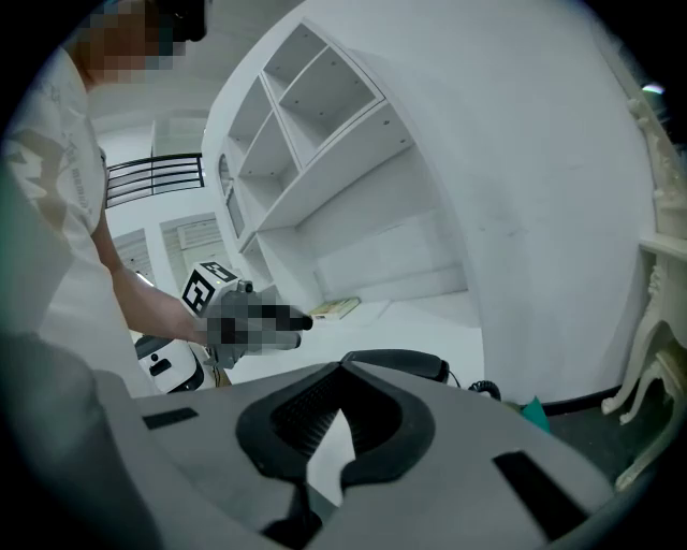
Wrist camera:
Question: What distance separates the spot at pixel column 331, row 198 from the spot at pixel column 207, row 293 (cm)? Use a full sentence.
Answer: The segment joining the spot at pixel column 331, row 198 and the spot at pixel column 207, row 293 has a length of 61 centimetres.

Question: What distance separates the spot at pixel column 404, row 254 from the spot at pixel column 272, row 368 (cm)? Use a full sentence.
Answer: The segment joining the spot at pixel column 404, row 254 and the spot at pixel column 272, row 368 has a length of 58 centimetres.

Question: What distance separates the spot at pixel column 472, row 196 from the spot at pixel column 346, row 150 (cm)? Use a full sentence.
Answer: The segment joining the spot at pixel column 472, row 196 and the spot at pixel column 346, row 150 has a length of 37 centimetres.

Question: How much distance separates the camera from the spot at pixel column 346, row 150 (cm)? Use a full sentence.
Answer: From where the picture was taken, the spot at pixel column 346, row 150 is about 36 centimetres away.

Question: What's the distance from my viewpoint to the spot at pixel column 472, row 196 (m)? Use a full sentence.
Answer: Along the camera's viewing axis, the spot at pixel column 472, row 196 is 0.36 metres out.

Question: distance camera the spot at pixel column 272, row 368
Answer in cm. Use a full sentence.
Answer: The spot at pixel column 272, row 368 is at a depth of 44 centimetres.

